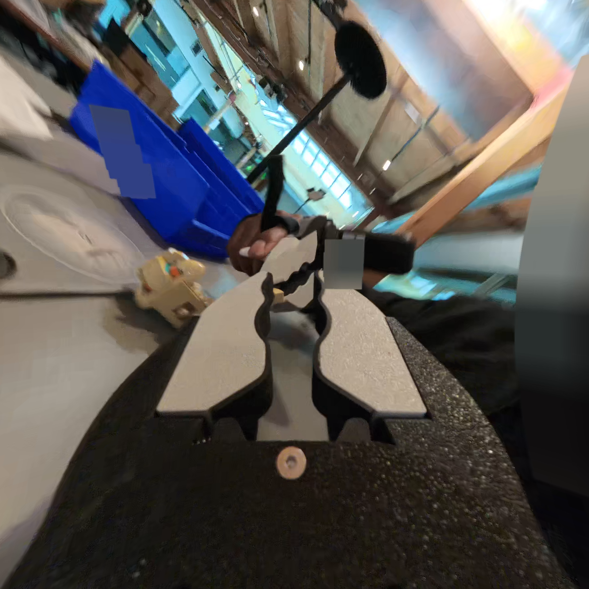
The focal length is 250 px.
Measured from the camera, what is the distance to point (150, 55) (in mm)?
4875

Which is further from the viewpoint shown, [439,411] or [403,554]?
[439,411]

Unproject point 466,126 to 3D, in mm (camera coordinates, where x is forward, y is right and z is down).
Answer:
(1797, 1251, -1222)

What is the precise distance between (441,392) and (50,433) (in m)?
0.163

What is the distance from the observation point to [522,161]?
2555 mm

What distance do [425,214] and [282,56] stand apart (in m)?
5.311

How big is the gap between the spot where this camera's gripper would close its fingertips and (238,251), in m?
0.148

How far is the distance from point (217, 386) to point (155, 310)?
195 mm

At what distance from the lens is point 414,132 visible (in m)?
3.853

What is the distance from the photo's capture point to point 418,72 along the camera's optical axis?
1773 millimetres

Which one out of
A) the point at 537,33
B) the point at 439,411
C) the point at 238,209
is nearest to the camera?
the point at 439,411

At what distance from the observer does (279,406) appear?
0.274 metres

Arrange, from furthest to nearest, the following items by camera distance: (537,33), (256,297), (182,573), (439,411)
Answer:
(537,33) → (256,297) → (439,411) → (182,573)

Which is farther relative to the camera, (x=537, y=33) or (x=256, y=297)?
(x=537, y=33)

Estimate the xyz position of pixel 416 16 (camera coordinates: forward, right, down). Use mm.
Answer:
(1699, 841, -1913)

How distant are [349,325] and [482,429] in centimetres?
4.5

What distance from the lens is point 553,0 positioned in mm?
1202

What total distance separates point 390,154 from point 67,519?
5.814 meters

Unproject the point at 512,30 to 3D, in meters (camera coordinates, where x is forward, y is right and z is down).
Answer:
(1.569, 1.382, -1.678)

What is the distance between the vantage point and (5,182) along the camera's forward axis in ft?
0.642

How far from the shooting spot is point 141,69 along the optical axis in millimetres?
2028

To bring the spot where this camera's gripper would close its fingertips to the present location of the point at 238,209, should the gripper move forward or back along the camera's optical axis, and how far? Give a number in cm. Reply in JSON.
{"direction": "forward", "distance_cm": 39.1}

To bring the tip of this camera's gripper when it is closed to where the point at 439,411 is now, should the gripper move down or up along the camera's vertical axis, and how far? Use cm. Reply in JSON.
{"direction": "down", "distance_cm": 4.0}

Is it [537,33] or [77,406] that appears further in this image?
[537,33]

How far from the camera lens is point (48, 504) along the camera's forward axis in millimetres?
98

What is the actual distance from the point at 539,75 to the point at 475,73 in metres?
0.377

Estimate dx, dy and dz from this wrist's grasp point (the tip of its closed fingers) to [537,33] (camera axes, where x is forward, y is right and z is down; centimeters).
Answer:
(118.2, 130.2, -138.6)
